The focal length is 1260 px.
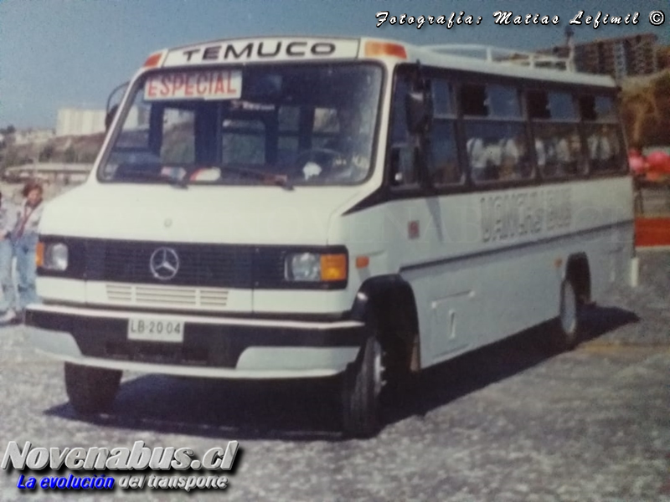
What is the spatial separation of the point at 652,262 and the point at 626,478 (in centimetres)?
1117

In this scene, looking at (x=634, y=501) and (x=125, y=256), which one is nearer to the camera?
(x=634, y=501)

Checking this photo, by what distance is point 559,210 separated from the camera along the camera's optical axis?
34.1 ft

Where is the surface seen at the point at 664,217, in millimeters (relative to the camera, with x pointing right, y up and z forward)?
(4005, 402, 15336)

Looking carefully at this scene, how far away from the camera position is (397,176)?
24.6 feet

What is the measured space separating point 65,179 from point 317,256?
334cm

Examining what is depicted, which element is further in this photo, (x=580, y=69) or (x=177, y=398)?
(x=580, y=69)

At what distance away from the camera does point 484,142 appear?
9.03 meters

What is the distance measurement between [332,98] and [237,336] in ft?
5.48

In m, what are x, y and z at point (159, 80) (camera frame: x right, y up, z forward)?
(-1.13, 1.10, 8.14)

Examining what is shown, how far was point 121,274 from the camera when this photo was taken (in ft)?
23.5

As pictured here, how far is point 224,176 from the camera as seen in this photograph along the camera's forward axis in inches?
294

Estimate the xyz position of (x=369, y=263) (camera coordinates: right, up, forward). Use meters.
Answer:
(0.20, -0.07, 7.12)

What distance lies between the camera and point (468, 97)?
29.0ft

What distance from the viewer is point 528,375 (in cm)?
962

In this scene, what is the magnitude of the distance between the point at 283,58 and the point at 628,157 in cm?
561

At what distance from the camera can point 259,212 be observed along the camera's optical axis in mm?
6910

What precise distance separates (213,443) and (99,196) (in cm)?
163

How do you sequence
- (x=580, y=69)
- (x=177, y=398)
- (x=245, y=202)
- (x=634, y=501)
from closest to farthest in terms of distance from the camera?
(x=634, y=501)
(x=245, y=202)
(x=177, y=398)
(x=580, y=69)

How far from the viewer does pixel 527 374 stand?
380 inches

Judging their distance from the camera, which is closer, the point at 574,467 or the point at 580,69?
the point at 574,467

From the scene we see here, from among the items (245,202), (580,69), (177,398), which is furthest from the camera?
(580,69)

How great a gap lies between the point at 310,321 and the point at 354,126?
1.30 m
